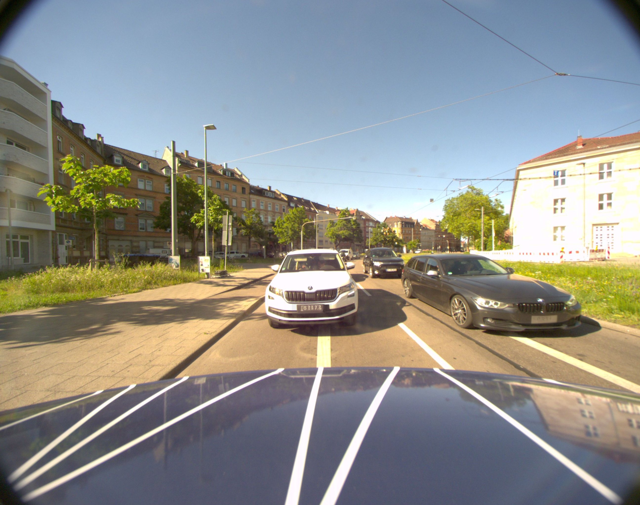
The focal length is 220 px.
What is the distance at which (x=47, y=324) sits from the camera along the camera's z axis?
493cm

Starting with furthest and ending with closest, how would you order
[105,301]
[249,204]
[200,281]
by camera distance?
[249,204] > [200,281] > [105,301]

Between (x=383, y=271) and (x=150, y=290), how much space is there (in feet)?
33.9

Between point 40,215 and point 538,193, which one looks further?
point 538,193

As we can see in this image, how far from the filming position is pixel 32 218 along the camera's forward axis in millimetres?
21360

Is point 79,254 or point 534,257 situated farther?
point 79,254

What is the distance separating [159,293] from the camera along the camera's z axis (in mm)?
8535

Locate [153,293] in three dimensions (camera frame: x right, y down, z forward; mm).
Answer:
(-6399, 1467, 8577)

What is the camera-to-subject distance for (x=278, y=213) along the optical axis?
63289mm

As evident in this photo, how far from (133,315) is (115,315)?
1.76 ft

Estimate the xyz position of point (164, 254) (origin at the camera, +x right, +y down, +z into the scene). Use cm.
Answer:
(-2668, -16, 3833)

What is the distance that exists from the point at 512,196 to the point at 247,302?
6073 cm

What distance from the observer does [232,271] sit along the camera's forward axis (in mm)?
17498

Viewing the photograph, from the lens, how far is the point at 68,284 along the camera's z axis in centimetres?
798

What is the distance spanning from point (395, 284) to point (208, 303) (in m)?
7.90

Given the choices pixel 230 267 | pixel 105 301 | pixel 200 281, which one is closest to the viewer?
pixel 105 301

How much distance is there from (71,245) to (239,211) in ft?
105

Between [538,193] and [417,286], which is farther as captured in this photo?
[538,193]

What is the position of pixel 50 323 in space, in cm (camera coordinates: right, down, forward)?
(-601, 153, 500)

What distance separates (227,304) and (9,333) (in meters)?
4.16

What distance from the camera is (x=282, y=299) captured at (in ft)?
12.9

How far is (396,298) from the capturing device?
25.5ft

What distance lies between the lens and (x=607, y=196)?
27.0 metres
